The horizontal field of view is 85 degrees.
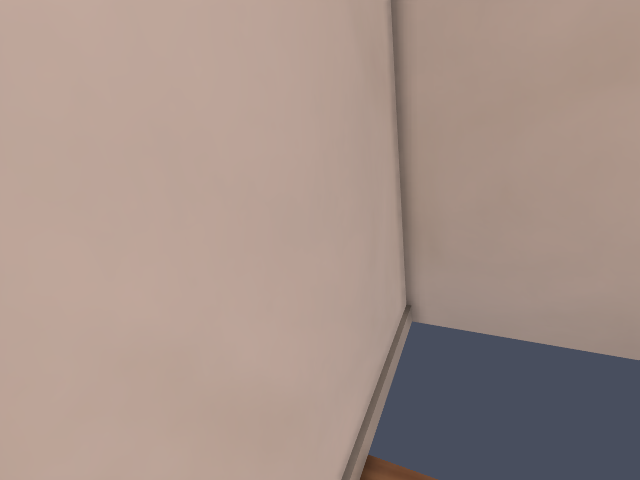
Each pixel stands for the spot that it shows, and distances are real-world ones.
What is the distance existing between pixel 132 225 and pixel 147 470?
0.484 ft

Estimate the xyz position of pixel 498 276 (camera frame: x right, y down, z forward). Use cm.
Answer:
(36.7, 7.5, 71.2)

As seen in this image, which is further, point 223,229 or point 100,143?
point 223,229

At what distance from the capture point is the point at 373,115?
531mm

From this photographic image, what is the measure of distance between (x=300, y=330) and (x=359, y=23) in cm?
39.8

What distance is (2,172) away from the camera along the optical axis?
0.450 feet

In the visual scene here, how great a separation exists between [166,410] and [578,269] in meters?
0.71

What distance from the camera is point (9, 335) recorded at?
14.3 centimetres

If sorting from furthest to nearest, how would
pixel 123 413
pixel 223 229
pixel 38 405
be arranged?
1. pixel 223 229
2. pixel 123 413
3. pixel 38 405

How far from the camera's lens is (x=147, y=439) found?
8.12 inches

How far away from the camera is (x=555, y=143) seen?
56.4 centimetres

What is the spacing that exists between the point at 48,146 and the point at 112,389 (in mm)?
125

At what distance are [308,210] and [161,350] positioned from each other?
0.663 ft

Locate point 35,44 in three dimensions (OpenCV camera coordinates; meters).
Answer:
(-0.118, -0.081, 0.144)

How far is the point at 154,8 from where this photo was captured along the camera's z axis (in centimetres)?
19.1

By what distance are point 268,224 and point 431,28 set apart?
477 millimetres

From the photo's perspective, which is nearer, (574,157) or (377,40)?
(377,40)

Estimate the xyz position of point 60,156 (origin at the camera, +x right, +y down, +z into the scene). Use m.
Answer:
(-0.116, -0.037, 0.155)

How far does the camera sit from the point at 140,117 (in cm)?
18.8

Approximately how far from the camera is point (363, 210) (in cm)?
52.0

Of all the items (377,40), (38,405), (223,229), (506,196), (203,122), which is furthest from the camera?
(506,196)

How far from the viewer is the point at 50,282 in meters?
0.15

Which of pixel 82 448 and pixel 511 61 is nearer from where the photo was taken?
pixel 82 448
